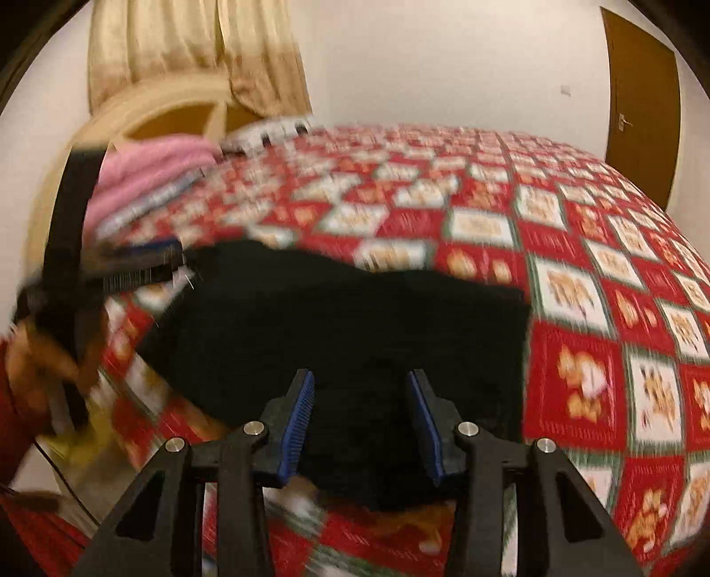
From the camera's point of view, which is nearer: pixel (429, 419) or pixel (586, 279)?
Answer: Pixel (429, 419)
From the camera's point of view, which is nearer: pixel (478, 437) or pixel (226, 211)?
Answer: Pixel (478, 437)
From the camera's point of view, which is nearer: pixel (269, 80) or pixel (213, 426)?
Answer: Pixel (213, 426)
